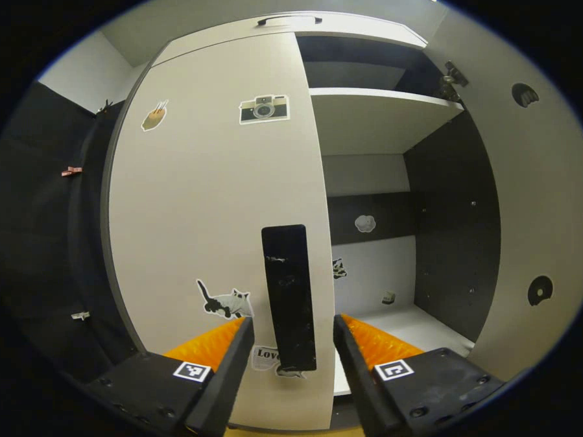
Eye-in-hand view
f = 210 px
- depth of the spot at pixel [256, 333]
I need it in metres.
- About 0.173m
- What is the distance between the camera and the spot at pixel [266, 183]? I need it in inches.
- About 7.1in
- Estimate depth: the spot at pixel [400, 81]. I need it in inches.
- About 13.3in
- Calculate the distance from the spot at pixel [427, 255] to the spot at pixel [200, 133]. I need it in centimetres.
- About 52.6cm
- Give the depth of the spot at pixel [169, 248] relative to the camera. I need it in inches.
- About 7.1in
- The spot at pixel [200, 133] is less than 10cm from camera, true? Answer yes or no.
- No
